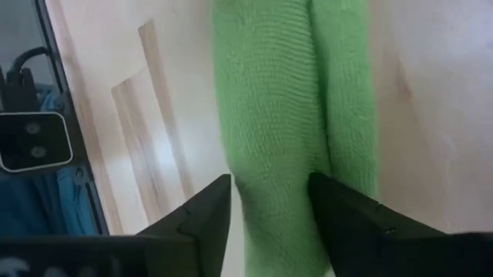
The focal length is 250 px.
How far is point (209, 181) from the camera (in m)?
0.150
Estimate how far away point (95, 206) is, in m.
0.216
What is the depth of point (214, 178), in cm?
14.8
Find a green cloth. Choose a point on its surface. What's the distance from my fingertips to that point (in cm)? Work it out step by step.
Where the fingertips would meet: at (272, 182), depth ≈ 10.9 cm
Green cloth: at (295, 93), depth ≈ 9.8 cm
Forward = object depth - fingertip depth = 9.8 - 10.9 = -1.1 cm
Right of the fingertips ≈ 0.8 cm
Down from the fingertips ≈ -3.7 cm
Straight-line distance = √(forward² + right² + down²) = √((-1.1)² + 0.8² + (-3.7)²) = 3.9 cm
